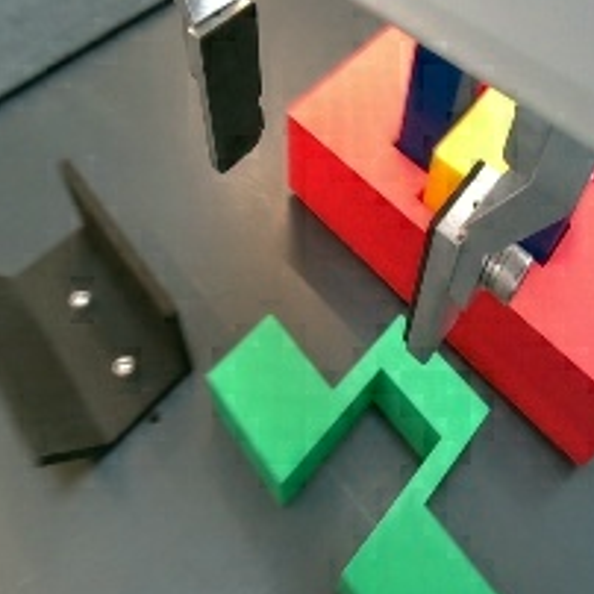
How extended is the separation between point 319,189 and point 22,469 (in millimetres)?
219

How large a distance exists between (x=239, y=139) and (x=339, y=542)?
0.158 metres

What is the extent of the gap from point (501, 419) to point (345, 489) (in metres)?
0.098

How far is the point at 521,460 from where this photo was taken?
9.95 inches

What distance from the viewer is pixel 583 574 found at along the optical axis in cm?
22.6

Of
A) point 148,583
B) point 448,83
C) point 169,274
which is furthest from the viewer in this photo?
point 169,274

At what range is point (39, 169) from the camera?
0.356 metres

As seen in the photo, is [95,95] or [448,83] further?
[95,95]

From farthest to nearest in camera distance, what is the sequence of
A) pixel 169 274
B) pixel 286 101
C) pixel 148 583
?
pixel 286 101, pixel 169 274, pixel 148 583

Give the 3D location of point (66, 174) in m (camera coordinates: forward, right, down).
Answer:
(0.283, -0.142, -0.056)

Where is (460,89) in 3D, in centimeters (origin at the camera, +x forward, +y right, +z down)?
(24.4, 8.6, -8.2)

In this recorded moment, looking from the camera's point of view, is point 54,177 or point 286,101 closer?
point 54,177

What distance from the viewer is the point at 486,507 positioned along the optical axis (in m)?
0.241

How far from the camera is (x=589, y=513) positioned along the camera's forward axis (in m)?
0.240

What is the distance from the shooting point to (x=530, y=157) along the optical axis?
93 millimetres

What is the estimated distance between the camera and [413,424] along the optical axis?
24.6 centimetres

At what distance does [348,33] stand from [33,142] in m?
0.283

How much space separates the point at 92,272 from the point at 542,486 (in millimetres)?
289

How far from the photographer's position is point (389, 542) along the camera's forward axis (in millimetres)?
205

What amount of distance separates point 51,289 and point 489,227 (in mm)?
279

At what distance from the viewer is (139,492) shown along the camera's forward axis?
245 mm

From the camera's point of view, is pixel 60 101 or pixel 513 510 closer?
pixel 513 510

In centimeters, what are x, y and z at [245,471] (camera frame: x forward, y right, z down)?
(25.0, -2.8, 7.3)
